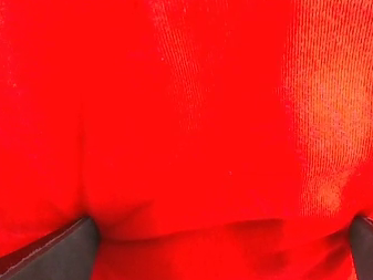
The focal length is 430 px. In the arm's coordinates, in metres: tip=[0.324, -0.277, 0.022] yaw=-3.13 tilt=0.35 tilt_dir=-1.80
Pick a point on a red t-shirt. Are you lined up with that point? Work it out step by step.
Red t-shirt: pixel (257, 72)
Spot straight below the gripper: (213, 226)
Gap right in the picture ≈ 0.013 m
Gap up in the picture ≈ 0.053 m
Picture right, in the arm's axes = (cos(yaw), sin(yaw)) = (cos(-3.13), sin(-3.13)) = (-1.000, -0.012)
Picture up, in the arm's axes = (-sin(yaw), cos(yaw)) = (0.012, -1.000)
Move = gap right × picture right + gap up × picture up = 0.013 × (-1.000, -0.012) + 0.053 × (0.012, -1.000) = (-0.012, -0.053) m
New position = tip + move = (0.324, -0.277) + (-0.012, -0.053) = (0.312, -0.330) m
Distance to move = √((-0.012)² + (-0.053)²) = 0.054 m
Lined up (within 0.02 m)? 0.054 ≥ 0.02, so no
